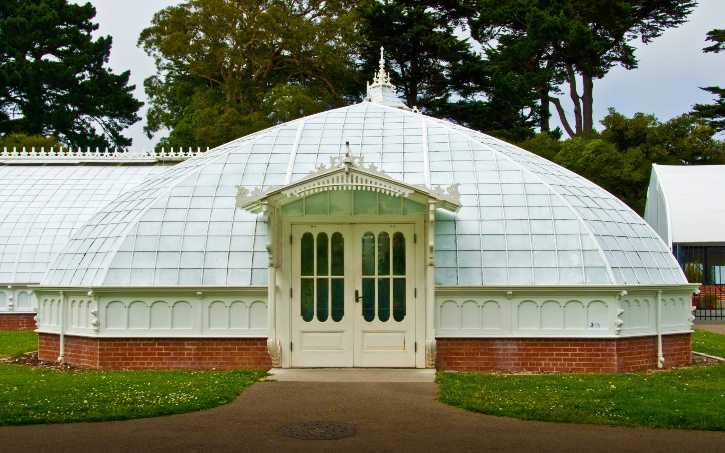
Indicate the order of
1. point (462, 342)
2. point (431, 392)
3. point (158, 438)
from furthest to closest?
point (462, 342), point (431, 392), point (158, 438)

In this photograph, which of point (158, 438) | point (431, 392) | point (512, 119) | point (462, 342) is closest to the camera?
point (158, 438)

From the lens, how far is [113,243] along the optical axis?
12.3 m

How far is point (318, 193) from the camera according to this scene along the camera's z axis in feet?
37.6

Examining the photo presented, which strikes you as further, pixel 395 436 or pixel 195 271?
pixel 195 271

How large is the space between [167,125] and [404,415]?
1464 inches

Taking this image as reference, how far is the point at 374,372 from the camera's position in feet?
36.0

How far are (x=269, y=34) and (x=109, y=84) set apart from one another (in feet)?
52.9

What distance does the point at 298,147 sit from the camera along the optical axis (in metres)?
13.9

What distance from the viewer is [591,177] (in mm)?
30953

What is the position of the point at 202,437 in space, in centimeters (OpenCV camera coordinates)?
(-171, 226, 714)

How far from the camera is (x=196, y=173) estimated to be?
13.5m

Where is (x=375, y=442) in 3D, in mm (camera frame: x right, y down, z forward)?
(141, 2280, 7023)

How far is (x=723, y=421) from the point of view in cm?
760

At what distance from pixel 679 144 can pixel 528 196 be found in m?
25.5

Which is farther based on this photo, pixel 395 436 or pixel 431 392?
pixel 431 392

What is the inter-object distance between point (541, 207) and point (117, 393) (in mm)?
7904

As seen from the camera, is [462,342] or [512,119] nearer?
[462,342]

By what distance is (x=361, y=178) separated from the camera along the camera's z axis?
35.1 feet

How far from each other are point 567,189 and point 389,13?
22992 millimetres

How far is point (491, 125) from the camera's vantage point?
111 feet

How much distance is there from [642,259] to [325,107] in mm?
25023

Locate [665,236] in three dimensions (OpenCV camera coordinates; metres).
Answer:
(11.88, 0.38, 26.12)
